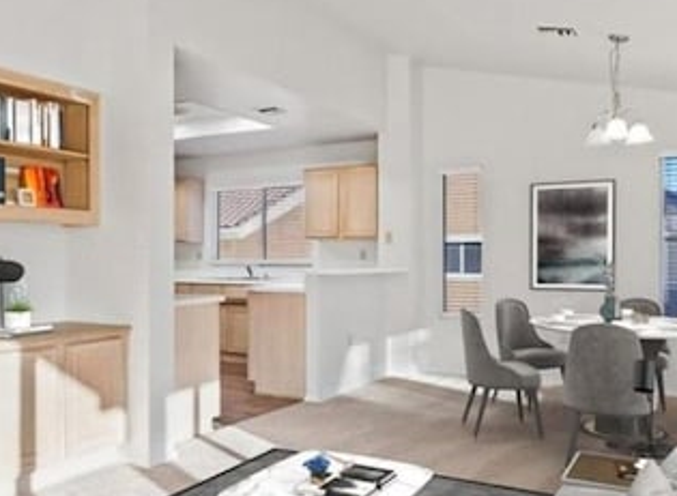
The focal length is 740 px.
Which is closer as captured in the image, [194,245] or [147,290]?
[147,290]

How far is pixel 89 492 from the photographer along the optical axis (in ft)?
11.9

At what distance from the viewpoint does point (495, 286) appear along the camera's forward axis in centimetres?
711

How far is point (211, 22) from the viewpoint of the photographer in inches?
184

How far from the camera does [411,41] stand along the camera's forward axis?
645 centimetres

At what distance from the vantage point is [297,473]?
115 inches

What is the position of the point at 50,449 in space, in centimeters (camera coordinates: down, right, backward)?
(103, -147, -367)

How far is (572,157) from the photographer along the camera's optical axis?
6746 millimetres

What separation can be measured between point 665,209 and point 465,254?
1.83 meters

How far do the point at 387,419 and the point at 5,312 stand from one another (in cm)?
274

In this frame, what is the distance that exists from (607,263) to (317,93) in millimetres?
2912

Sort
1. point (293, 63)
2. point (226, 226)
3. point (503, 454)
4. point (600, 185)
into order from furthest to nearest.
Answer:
point (226, 226)
point (600, 185)
point (293, 63)
point (503, 454)

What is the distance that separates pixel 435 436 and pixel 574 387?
1.11 m

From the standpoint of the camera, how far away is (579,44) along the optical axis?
17.8ft

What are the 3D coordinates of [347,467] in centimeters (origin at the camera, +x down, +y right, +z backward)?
(90, 3, -297)

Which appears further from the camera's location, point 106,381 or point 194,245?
point 194,245

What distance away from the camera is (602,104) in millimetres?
6648

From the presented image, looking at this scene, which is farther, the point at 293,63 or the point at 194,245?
the point at 194,245

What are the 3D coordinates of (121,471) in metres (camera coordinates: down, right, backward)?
(1.24, -1.20, -3.98)

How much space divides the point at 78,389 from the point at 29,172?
3.98 ft

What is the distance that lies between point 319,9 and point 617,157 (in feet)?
9.32

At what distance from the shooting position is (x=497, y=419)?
528cm

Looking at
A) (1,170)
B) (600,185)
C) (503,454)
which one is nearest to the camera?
(1,170)
